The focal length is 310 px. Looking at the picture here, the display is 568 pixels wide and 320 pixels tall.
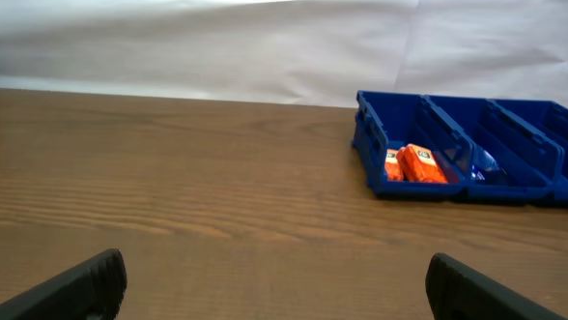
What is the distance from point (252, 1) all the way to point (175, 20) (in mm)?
138

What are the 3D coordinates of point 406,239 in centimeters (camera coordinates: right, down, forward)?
(12.8, 8.3, 33.4)

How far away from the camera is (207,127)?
0.509 m

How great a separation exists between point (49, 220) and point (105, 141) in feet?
0.546

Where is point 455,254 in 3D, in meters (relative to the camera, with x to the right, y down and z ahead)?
(0.171, 0.095, 0.321)

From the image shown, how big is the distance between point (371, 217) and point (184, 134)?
0.303 metres

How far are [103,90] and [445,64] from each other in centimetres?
64.0

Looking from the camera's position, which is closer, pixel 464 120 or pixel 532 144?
pixel 532 144

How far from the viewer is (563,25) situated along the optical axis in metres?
0.528

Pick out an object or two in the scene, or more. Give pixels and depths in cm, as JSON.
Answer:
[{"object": "orange candies", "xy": [414, 163], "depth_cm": 38.5}, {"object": "blue candies", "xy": [485, 160], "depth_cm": 41.0}, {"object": "tray", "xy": [368, 140], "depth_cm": 41.3}]

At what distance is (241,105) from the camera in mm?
589

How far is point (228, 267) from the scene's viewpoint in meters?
0.288

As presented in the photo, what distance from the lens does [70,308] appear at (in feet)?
0.247

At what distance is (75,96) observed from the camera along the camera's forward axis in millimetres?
578

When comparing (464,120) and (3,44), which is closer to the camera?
(464,120)

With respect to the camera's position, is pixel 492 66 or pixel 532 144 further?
pixel 492 66

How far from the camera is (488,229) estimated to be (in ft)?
1.168

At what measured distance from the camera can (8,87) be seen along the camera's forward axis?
23.35 inches
